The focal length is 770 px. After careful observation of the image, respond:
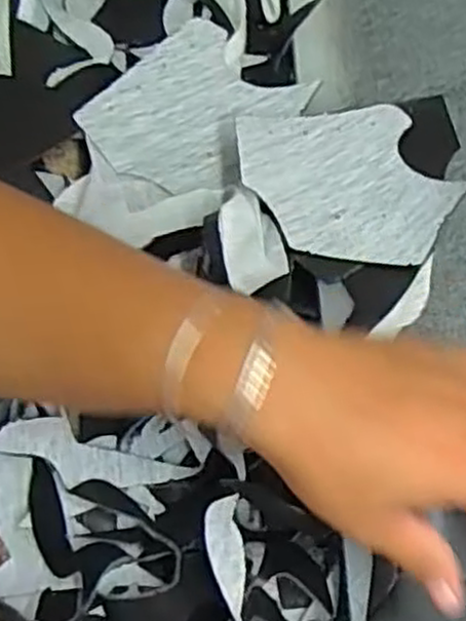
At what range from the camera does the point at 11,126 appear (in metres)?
0.49

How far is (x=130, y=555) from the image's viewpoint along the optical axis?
15.94 inches

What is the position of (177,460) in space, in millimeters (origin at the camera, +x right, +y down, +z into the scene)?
(-31, 87, 438)

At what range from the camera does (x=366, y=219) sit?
44.7 cm

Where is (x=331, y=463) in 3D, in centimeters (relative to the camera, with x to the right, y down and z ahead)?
(3.8, 6.0, 29.2)

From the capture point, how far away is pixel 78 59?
1.669ft

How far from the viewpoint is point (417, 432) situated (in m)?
0.29

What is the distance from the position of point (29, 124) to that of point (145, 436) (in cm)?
20.1

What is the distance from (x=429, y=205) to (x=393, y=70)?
0.355ft

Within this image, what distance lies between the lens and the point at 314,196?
0.46 metres

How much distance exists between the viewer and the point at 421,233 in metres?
0.43

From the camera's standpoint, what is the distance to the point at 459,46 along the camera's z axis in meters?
0.49

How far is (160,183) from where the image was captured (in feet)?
1.62

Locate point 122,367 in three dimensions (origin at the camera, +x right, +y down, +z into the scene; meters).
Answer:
(-0.043, 0.024, 0.308)
